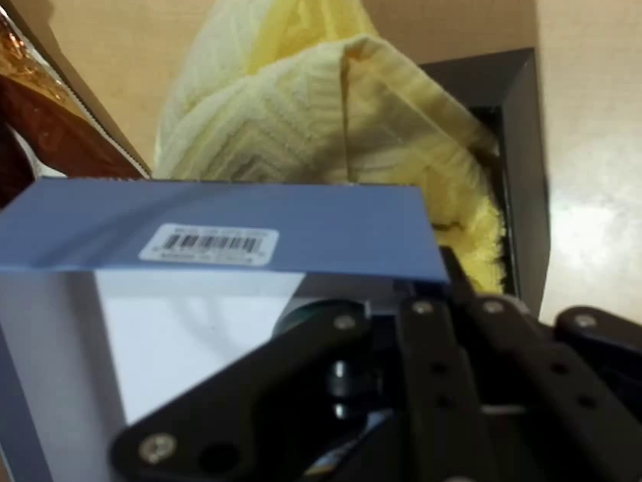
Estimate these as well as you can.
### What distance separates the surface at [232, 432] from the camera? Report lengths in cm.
The camera is 9.0 cm from the surface at [232, 432].

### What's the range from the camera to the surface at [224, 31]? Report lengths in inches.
Roughly 8.8 in.

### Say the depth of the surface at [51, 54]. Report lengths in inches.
Depth: 16.5 in.

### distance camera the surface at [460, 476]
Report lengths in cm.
Approximately 7.2 cm.

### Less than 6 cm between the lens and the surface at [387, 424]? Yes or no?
No

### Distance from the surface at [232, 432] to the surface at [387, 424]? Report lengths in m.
I'd say 0.026 m.

